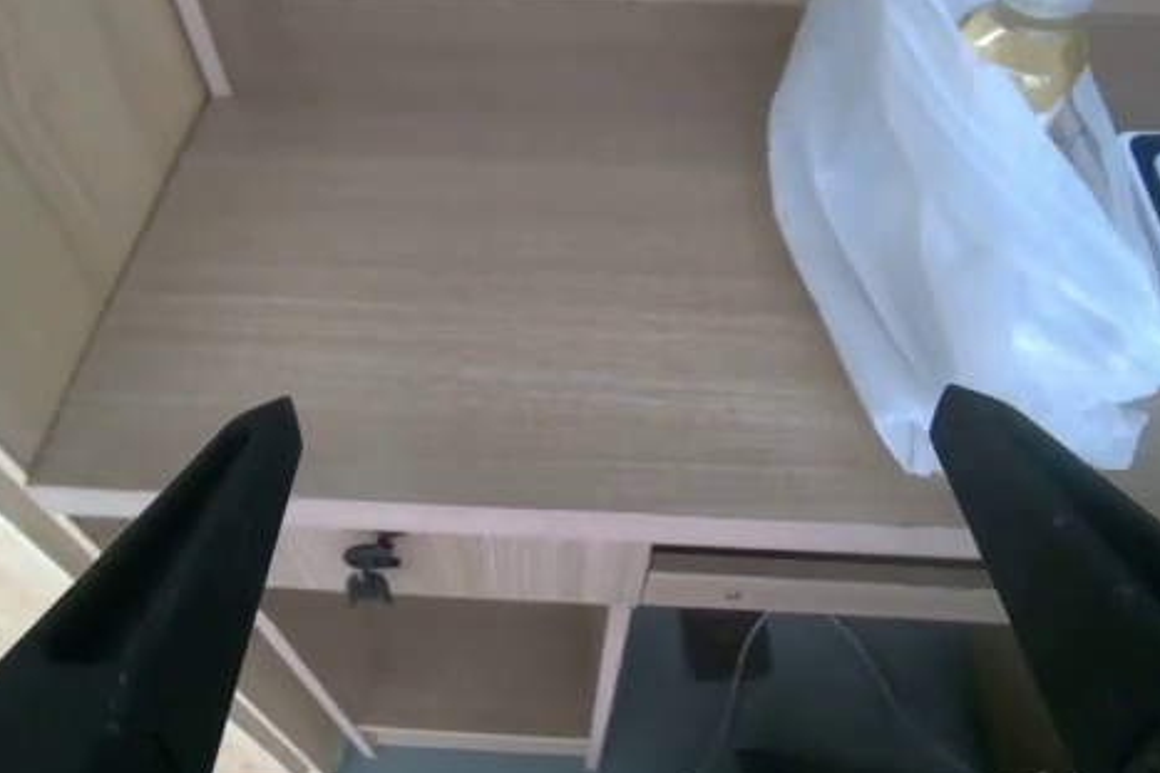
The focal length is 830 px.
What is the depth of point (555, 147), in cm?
52.9
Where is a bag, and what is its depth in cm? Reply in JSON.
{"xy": [962, 242], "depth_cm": 33.7}
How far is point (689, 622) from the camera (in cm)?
106.0
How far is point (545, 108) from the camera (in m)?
0.554
